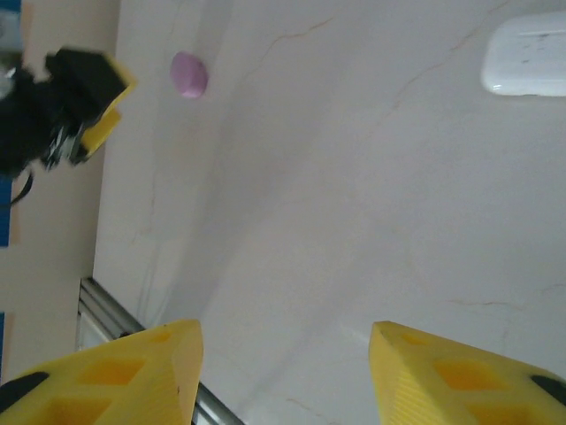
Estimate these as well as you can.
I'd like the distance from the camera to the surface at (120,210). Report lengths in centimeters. About 59.5 cm from the camera.
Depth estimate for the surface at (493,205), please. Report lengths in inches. Close to 8.8 in.
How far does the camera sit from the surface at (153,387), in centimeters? About 6.2 cm from the camera.
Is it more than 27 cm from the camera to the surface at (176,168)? yep
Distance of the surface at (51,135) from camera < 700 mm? yep
